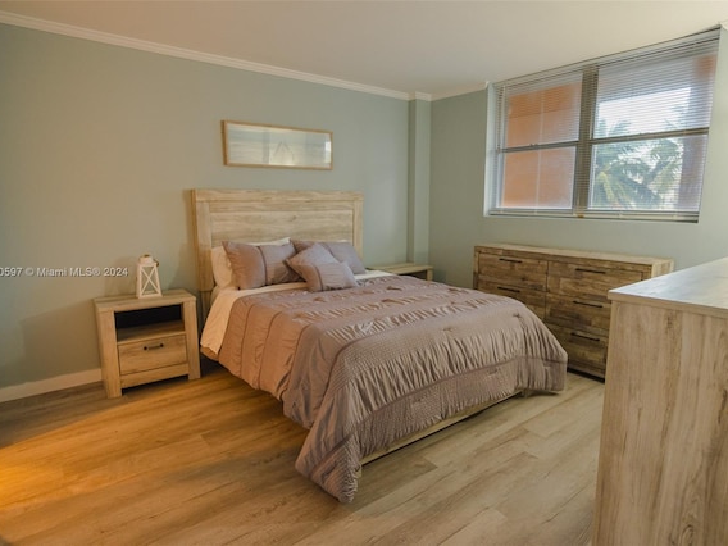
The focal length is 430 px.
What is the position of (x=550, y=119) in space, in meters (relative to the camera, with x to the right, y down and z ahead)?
(1.66, -1.36, 3.81)

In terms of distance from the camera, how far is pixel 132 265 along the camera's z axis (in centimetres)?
324

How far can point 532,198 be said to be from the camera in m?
4.03

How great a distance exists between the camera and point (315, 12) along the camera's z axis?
2.57m

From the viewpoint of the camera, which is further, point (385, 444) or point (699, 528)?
point (385, 444)

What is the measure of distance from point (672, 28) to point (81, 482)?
4279mm

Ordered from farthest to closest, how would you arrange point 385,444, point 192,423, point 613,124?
point 613,124 → point 192,423 → point 385,444

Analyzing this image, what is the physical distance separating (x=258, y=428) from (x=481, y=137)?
328cm

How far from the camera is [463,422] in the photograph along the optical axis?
2607mm

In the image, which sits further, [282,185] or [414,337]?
[282,185]

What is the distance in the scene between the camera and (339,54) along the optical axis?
10.8 feet

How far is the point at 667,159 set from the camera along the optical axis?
123 inches

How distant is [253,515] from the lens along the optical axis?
6.02 ft

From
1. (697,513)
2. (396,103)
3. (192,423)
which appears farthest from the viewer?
(396,103)

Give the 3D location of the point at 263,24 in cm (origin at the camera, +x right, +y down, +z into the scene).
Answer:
(-64, -157, 277)

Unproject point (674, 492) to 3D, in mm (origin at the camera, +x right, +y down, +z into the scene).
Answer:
(877, 620, 1204)

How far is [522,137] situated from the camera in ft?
13.3

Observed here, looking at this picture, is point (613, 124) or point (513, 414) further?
point (613, 124)

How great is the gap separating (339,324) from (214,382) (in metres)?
1.43

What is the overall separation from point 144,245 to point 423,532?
2.72 m

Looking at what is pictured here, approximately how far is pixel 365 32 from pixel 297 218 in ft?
5.33

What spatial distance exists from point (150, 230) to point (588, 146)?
3542mm

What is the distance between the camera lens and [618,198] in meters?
3.42
